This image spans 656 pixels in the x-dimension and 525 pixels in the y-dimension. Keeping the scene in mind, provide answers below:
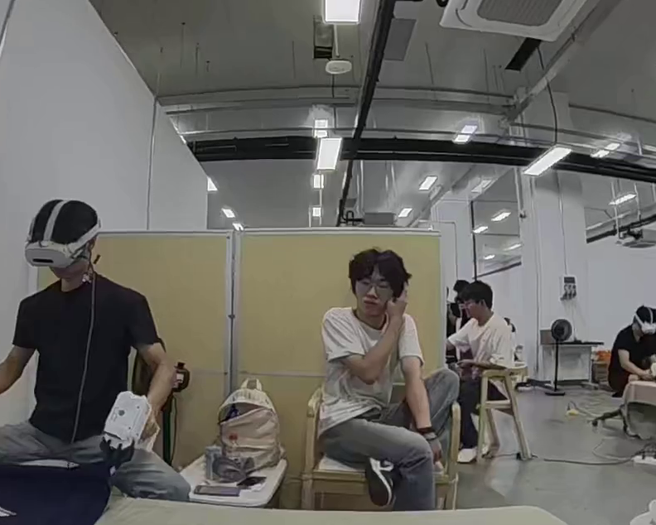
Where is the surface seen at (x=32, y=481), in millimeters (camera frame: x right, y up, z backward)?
(-799, -595, -1015)

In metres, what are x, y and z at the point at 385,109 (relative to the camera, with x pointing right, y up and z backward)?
(0.990, 2.509, -7.541)

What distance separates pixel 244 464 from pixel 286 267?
0.921 meters

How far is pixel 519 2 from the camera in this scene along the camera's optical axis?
313.4 cm

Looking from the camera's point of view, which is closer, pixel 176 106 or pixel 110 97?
pixel 110 97

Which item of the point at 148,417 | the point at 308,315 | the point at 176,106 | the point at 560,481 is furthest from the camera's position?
the point at 176,106

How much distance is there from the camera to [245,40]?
6.482 m

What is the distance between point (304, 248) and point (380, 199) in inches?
227.56

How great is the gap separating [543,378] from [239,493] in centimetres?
696.6

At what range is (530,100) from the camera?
6.888 metres

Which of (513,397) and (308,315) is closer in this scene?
(308,315)

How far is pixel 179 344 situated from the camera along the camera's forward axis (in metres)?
2.091

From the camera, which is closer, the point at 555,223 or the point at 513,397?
the point at 513,397

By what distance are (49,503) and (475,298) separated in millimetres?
3109

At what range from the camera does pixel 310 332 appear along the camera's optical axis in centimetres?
216.7

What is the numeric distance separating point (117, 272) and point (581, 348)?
7.562 metres

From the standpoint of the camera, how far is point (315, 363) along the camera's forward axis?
214.8 centimetres

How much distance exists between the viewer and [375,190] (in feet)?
25.561

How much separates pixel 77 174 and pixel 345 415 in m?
2.143

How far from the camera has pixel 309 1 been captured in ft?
18.746

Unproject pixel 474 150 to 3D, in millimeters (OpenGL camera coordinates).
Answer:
(2344, 1796, -7239)

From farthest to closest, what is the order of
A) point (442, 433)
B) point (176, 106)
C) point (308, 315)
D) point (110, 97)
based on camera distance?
point (176, 106), point (110, 97), point (308, 315), point (442, 433)

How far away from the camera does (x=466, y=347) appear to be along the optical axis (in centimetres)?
344.8
